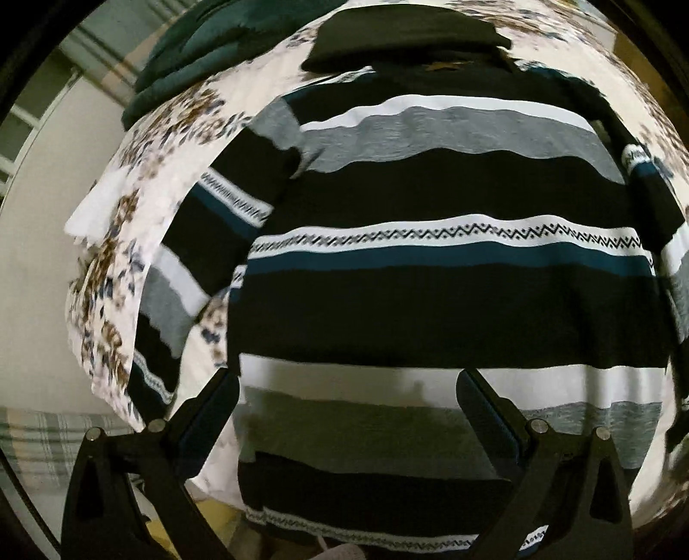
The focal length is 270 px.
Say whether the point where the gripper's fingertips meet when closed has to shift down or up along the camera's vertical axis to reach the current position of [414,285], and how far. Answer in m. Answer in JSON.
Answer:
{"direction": "up", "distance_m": 0.038}

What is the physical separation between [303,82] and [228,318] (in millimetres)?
380

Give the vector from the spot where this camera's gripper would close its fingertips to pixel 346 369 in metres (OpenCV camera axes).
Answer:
(-0.001, 0.028, 0.072)

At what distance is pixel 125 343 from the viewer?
1.070 feet

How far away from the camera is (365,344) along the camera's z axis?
20.2 cm

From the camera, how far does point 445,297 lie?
7.40 inches

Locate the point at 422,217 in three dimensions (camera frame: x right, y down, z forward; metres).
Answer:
(0.060, -0.059, 0.206)

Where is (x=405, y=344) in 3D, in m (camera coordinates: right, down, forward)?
(0.043, 0.041, 0.192)

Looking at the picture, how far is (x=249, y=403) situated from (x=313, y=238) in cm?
17.0

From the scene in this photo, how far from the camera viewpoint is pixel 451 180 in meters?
0.202

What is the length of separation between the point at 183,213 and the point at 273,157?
14.1cm

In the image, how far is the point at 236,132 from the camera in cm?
34.5

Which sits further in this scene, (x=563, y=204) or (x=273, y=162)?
(x=273, y=162)

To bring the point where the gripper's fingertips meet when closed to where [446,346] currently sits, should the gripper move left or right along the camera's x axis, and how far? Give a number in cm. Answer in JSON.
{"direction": "right", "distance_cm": 7.2}

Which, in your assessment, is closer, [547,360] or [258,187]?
[547,360]

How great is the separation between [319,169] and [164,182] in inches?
14.17

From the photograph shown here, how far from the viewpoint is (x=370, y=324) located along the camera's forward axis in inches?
8.00

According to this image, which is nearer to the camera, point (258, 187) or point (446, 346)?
point (446, 346)

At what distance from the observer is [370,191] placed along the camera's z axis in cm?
22.7

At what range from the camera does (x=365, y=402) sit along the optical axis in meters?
0.195

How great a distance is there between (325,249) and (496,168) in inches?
6.64

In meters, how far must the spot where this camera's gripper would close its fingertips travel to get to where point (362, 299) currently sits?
0.083

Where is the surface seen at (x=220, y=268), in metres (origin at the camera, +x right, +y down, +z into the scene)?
(-0.139, -0.023, 0.265)

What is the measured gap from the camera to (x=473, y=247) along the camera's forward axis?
0.614 ft

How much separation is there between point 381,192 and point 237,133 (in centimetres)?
29.0
